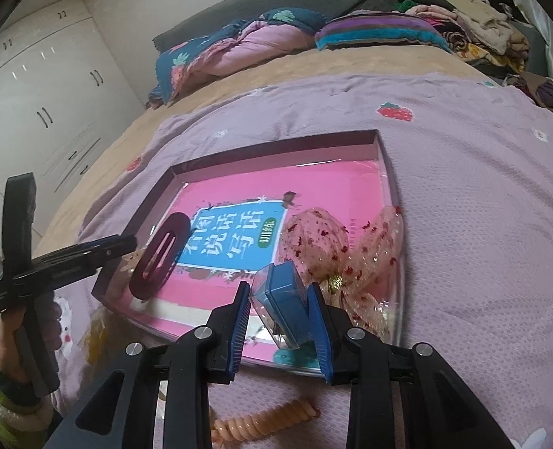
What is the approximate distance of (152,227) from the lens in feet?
0.973

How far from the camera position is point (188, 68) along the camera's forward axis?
93.9 cm

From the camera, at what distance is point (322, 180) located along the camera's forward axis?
0.799 ft

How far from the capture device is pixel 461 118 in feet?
0.765

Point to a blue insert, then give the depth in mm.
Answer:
[283,304], 106 mm

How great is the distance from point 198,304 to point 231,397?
0.292 ft

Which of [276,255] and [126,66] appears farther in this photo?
[126,66]

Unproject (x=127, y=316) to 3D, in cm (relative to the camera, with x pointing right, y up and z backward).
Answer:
(-13.6, -8.3, -16.7)

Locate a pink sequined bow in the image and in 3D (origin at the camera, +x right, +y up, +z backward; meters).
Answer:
[319,240], at (0.027, -0.010, -0.147)

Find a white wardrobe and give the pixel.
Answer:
[47, 97]

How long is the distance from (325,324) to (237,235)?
15.8 cm

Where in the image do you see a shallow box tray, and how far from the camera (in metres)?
[388, 173], 0.181 metres

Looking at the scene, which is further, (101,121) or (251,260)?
(101,121)

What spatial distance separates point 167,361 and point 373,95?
0.450 m

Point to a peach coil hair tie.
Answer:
(269, 417)

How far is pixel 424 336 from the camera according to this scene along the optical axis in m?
0.114

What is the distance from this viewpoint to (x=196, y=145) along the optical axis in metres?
0.415

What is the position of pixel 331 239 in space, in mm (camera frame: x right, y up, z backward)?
(36, -10, -146)

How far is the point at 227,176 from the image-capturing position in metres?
0.314

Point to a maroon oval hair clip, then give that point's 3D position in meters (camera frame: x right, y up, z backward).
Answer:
(163, 256), at (-0.125, -0.035, -0.231)

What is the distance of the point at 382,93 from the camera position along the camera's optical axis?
343 millimetres

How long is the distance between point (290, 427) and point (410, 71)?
0.697 m

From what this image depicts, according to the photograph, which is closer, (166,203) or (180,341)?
(180,341)
